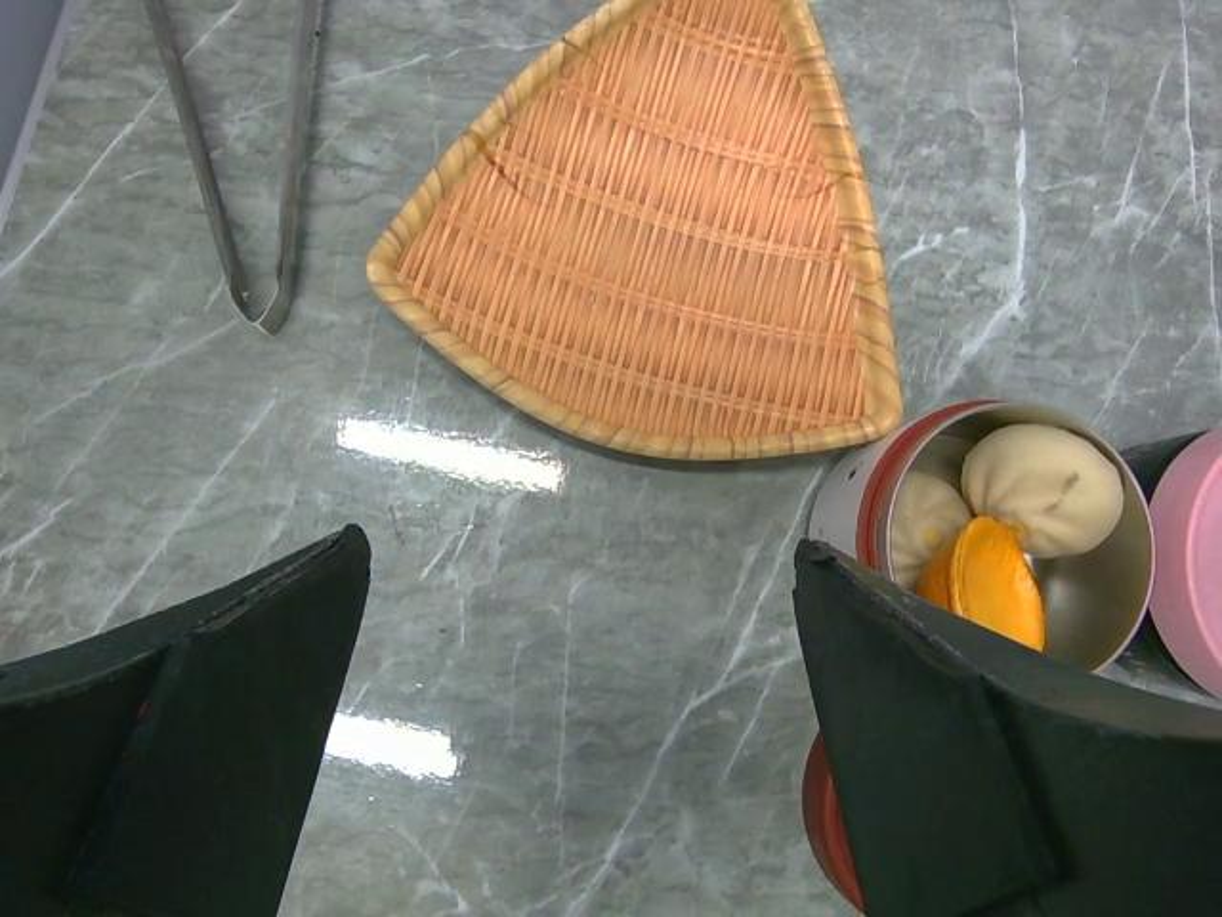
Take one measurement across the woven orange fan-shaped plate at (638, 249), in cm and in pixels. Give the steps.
Actual size ≈ 21.8 cm
Edges: (368, 269), (870, 206)
Size in pixels = √((870 - 368)² + (269 - 206)²) = 506 px
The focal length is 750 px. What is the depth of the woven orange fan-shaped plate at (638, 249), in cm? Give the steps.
Depth = focal length × actual size / size in pixels = 750 × 21.8 / 506 = 32.3 cm
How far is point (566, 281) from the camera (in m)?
0.34
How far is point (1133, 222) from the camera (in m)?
0.39
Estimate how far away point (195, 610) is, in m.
0.10
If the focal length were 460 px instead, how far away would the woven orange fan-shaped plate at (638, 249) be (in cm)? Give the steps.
Depth = focal length × actual size / size in pixels = 460 × 21.8 / 506 = 19.8 cm
